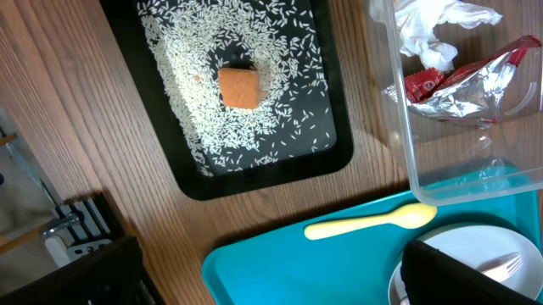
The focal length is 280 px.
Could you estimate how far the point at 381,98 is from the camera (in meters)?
0.29

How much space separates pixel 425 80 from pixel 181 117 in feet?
0.80

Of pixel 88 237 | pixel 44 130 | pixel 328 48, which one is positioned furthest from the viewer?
pixel 88 237

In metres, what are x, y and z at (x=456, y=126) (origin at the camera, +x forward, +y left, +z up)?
(0.298, -0.200, 0.029)

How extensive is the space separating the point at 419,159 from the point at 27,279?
212.0cm

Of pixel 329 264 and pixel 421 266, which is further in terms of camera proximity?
pixel 329 264

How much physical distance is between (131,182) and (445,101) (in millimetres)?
355

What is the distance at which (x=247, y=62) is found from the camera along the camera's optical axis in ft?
0.92

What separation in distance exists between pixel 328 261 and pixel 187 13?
0.34 meters

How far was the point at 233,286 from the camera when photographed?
39.2cm

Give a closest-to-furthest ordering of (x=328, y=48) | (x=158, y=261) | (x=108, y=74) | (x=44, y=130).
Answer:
(x=328, y=48)
(x=108, y=74)
(x=44, y=130)
(x=158, y=261)

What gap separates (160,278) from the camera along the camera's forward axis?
39.6 cm

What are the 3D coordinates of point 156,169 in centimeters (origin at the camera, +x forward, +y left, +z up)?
(33.3, 14.1, -2.0)

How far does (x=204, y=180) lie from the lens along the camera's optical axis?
1.069 ft

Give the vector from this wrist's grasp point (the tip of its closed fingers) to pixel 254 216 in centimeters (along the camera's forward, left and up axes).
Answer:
(25.6, 2.1, -4.7)

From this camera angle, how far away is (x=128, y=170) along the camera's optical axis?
1.101ft

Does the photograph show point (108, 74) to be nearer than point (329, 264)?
Yes

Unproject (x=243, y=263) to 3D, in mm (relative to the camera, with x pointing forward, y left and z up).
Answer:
(375, 40, -150)

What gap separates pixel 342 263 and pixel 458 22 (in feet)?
0.98

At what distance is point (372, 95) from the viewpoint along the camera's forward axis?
0.953 feet

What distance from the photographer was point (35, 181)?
4.442 ft

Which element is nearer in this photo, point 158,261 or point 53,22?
point 53,22

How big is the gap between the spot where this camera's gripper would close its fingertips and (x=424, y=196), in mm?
180

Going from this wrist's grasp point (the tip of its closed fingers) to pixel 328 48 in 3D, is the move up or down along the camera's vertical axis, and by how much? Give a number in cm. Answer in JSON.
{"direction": "up", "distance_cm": 13.4}

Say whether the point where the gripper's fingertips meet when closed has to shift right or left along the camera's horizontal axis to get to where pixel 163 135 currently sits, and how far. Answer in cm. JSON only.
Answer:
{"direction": "left", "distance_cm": 11.2}

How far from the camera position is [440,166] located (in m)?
0.32

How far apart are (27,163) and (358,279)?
63.35 inches
